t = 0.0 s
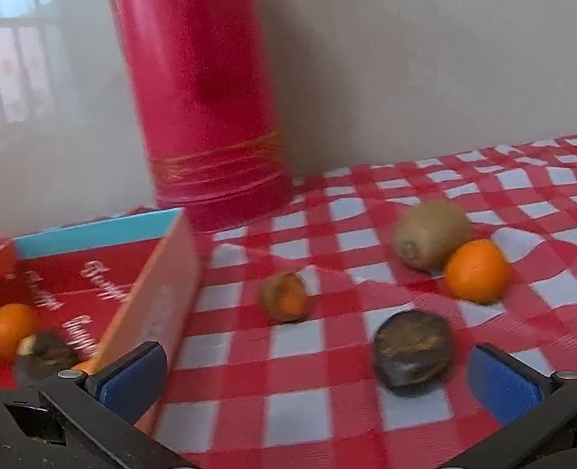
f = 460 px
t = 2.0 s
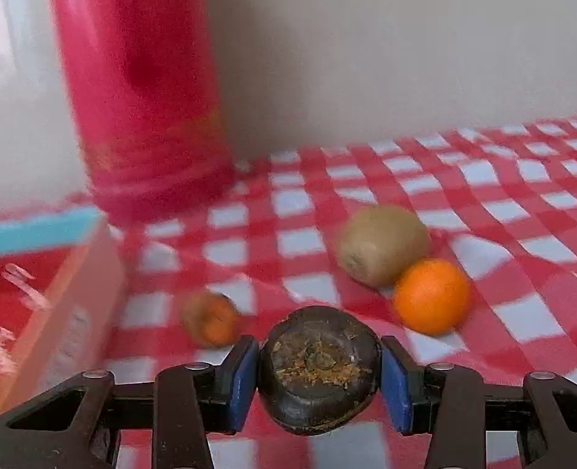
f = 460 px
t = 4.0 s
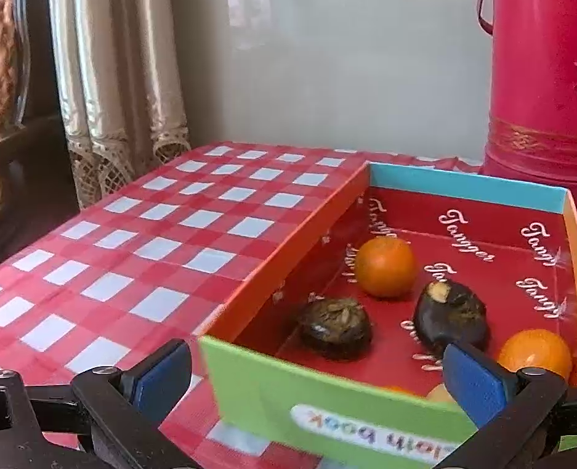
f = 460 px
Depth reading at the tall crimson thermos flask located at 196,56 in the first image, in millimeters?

372

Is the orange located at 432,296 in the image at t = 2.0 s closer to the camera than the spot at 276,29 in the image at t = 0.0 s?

Yep

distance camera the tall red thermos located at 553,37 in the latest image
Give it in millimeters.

331

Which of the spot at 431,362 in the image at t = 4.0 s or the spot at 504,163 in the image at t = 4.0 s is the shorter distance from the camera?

spot at 431,362 in the image at t = 4.0 s

